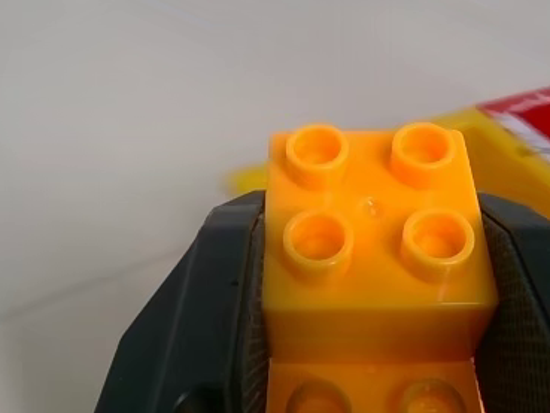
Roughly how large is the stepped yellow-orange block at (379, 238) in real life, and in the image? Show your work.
Actual size ≈ 3.5 cm
Opposite edges: (379, 131), (379, 358)
Apparent size = 358 − 131 = 227 px
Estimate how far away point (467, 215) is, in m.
0.086
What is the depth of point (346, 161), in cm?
9.0
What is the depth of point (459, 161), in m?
0.093
